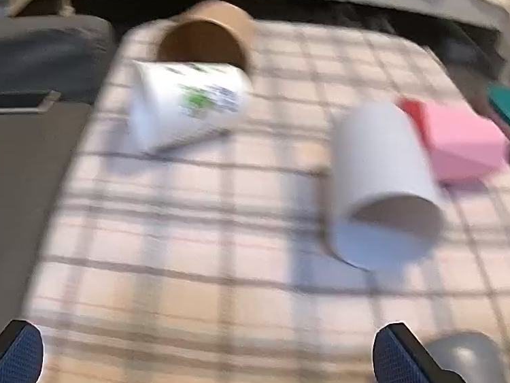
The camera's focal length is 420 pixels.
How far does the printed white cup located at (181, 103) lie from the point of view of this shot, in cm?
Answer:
Approximately 29.2 cm.
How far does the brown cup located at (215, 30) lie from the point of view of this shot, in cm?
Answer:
Approximately 33.1 cm.
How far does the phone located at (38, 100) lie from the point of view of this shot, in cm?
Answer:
Approximately 72.9 cm.
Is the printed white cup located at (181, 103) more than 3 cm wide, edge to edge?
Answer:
Yes.
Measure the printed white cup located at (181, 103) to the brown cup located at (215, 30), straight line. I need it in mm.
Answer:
Approximately 89 mm.
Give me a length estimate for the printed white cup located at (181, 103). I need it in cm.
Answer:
Approximately 9.4 cm.
